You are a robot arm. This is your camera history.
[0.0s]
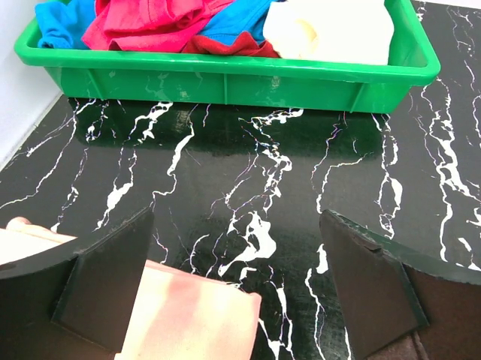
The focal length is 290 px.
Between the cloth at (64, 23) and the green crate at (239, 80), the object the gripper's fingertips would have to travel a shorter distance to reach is the green crate.
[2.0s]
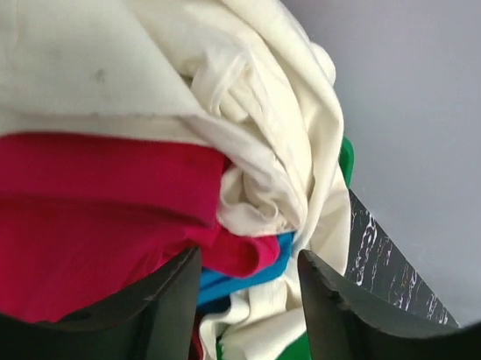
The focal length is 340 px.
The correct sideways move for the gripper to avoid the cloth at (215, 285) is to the right.
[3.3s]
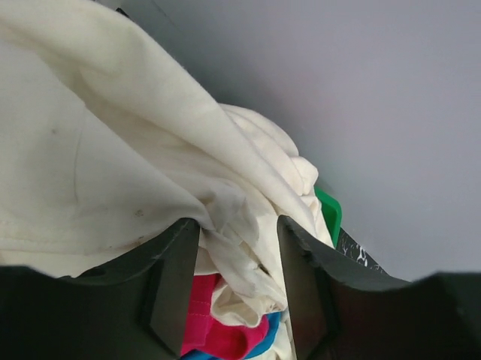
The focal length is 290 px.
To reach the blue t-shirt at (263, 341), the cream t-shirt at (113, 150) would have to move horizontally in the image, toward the right.
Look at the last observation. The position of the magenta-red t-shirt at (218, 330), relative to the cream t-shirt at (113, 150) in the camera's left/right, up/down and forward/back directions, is 2 in right, 5 in down and 3 in forward.
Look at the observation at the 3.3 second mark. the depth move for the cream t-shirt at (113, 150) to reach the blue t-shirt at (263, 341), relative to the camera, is farther
